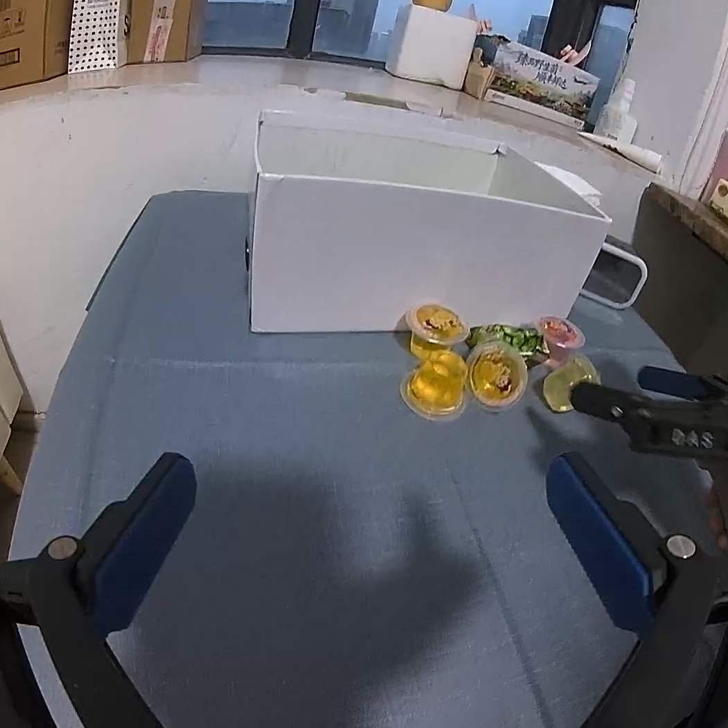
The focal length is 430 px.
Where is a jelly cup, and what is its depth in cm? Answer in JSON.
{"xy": [495, 366], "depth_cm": 28.1}
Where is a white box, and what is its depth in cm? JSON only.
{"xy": [373, 216], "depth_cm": 25.9}
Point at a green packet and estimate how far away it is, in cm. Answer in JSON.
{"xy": [515, 335], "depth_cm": 30.5}
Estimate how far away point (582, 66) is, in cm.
88.1
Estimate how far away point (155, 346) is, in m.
0.27
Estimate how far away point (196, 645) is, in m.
0.14
